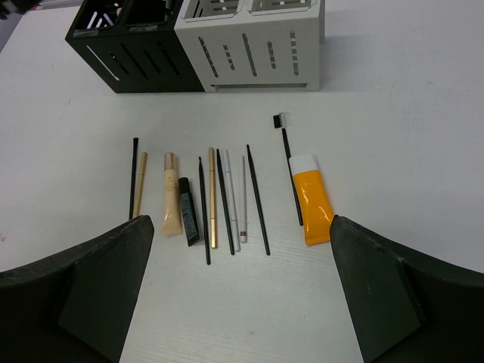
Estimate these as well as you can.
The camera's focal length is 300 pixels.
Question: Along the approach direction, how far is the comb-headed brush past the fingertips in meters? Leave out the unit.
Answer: 0.210

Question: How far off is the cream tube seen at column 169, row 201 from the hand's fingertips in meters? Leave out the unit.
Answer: 0.289

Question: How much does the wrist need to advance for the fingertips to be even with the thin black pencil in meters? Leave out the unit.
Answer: 0.227

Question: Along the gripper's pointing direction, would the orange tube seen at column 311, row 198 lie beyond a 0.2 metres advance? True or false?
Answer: false

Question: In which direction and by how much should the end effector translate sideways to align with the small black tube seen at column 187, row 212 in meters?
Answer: left: 0.072

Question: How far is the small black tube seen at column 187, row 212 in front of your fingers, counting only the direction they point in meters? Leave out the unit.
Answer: 0.151

